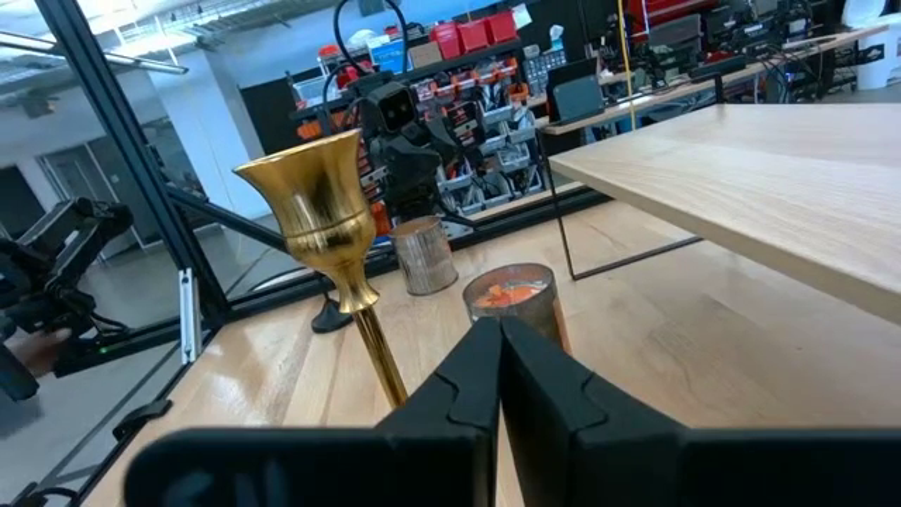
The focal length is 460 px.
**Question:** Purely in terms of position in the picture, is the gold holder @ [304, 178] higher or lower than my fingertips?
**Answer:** The gold holder @ [304, 178] is higher in the picture.

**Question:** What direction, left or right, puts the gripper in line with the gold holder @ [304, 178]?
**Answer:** Going by the photo, left.

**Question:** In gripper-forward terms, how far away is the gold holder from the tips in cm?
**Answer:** Something like 1.1 cm.

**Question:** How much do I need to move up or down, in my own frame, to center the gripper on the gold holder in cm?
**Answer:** 3.5 cm up.

